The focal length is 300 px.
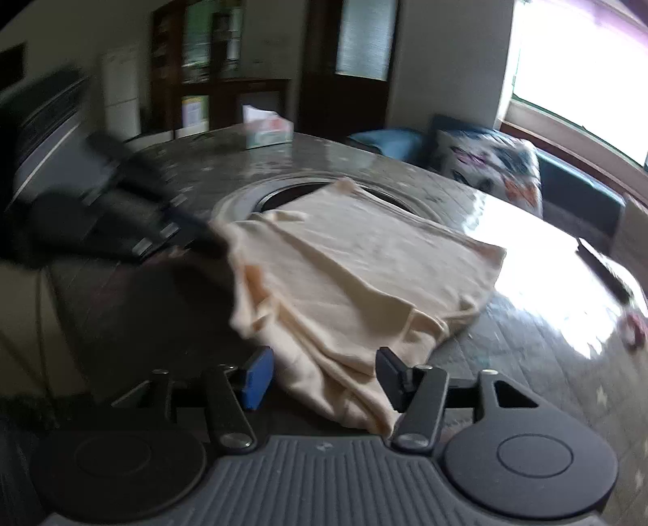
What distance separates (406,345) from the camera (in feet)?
0.68

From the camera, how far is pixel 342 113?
7.403 ft

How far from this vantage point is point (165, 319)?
0.23m

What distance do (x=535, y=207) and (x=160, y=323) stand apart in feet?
5.41

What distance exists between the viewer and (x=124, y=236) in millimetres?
149

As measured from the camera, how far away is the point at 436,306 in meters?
0.26

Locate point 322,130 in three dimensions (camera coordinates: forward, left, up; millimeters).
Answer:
(2435, 9, 1325)

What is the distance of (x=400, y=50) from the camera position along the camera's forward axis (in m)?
1.59

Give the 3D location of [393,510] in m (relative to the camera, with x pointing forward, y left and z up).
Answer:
(0.038, -0.011, -0.037)

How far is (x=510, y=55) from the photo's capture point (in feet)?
3.94

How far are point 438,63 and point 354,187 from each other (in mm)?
1799

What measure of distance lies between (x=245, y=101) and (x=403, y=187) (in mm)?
2719

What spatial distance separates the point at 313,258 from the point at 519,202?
1.43m

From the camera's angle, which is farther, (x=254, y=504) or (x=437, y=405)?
(x=437, y=405)

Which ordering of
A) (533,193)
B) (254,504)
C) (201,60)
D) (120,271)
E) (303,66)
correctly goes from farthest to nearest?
1. (201,60)
2. (303,66)
3. (533,193)
4. (120,271)
5. (254,504)

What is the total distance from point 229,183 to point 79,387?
1.241ft

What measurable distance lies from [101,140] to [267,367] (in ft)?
0.71

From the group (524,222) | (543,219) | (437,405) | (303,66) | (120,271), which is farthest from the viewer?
(303,66)

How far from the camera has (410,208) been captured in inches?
17.54

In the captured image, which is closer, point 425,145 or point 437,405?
point 437,405

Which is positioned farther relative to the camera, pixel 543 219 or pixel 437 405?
pixel 543 219

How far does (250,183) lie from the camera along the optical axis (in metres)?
0.46

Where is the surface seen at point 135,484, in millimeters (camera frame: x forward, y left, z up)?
(37, 34, -37)
